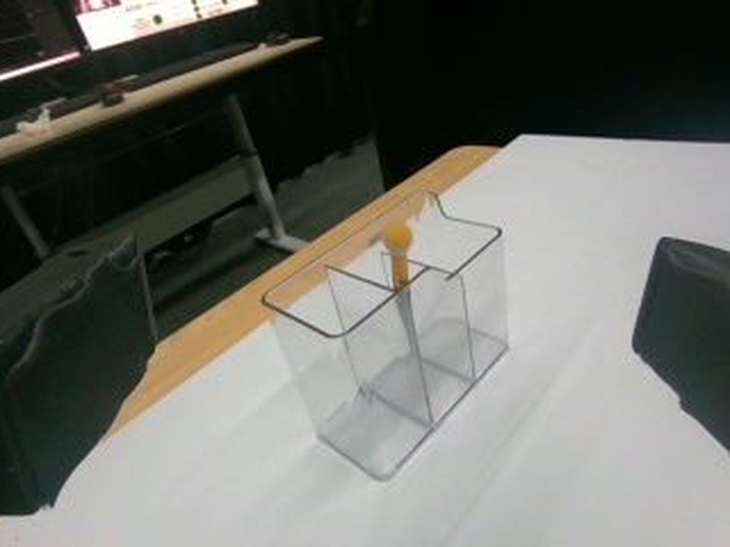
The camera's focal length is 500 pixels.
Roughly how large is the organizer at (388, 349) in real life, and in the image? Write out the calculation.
Physical size: about 13.4 cm
Edge pixels: (305, 400), (503, 266)
Size in the image = sqrt((503 - 305)^2 + (400 - 266)^2) = 239 px
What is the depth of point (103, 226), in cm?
156.7
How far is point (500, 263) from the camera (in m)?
0.284
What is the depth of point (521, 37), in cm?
99.1
